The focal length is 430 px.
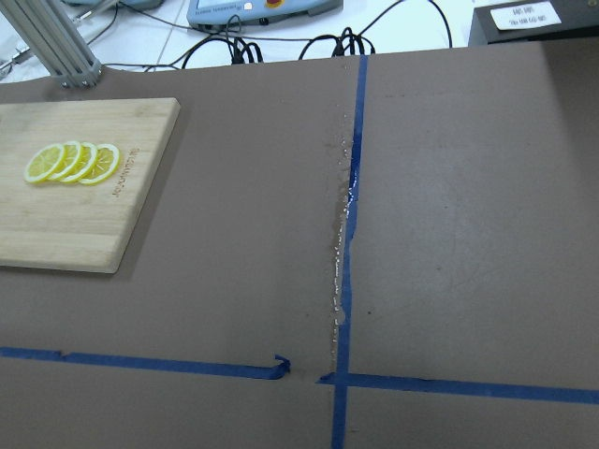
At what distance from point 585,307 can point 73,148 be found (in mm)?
553

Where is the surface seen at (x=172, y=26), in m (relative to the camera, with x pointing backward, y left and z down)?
(-0.851, 0.252, -0.387)

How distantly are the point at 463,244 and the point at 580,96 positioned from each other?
22.5cm

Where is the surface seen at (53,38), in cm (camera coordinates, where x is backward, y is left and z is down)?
(-54.8, 31.4, -23.5)

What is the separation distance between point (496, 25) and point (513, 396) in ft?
1.603

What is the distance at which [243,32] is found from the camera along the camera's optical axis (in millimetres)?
787

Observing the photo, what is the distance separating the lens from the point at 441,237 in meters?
0.404

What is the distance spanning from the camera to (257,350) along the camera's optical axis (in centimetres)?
37.8

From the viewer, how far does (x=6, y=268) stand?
47.6 cm

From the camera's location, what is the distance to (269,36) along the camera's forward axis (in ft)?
2.539

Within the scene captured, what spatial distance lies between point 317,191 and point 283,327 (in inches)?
5.89

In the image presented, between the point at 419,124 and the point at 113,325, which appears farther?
the point at 419,124

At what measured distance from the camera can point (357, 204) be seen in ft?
1.442

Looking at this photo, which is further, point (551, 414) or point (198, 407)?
point (198, 407)

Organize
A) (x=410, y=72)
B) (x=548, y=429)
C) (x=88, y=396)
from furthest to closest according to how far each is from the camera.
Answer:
(x=410, y=72), (x=88, y=396), (x=548, y=429)

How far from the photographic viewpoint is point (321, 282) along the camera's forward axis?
402 mm

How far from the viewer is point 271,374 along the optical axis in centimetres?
36.5

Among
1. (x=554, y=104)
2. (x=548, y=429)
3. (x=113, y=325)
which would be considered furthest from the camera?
(x=554, y=104)

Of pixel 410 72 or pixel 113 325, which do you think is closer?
pixel 113 325

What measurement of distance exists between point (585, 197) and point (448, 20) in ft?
1.454

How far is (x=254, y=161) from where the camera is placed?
1.623 ft

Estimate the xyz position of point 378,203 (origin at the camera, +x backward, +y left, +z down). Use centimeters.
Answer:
(-43.6, -7.9, -2.0)

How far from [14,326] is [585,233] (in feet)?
1.808
